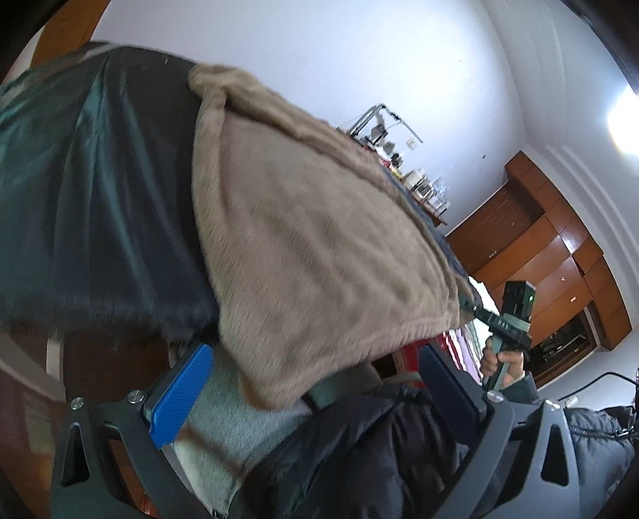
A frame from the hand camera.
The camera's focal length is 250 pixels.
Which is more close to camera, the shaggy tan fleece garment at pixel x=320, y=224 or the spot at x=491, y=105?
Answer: The shaggy tan fleece garment at pixel x=320, y=224.
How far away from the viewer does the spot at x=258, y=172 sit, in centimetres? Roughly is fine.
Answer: Approximately 20 centimetres.
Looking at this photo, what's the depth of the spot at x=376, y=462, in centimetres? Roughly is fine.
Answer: Approximately 15 centimetres.
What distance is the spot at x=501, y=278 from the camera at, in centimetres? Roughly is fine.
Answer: Approximately 277 centimetres.
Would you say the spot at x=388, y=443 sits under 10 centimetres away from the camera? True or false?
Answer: False.
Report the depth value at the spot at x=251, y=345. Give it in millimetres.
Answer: Approximately 122 millimetres.
